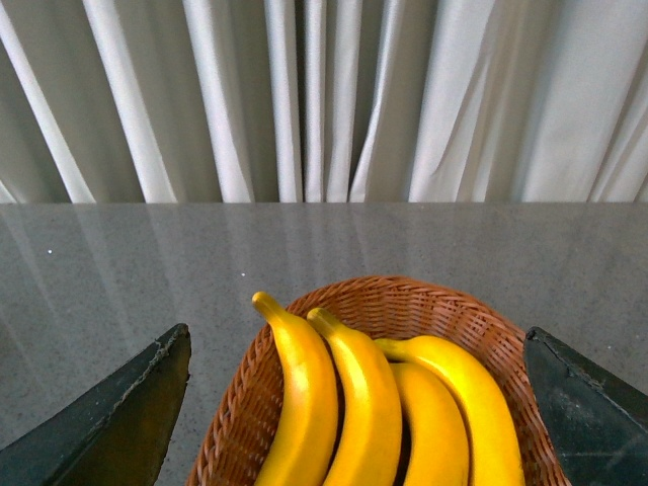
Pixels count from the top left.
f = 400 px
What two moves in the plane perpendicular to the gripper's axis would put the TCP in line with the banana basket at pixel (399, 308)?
6.4 centimeters to the right, 17.7 centimeters down

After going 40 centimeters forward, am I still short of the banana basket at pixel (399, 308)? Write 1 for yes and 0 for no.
0

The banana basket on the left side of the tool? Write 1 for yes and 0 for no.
0

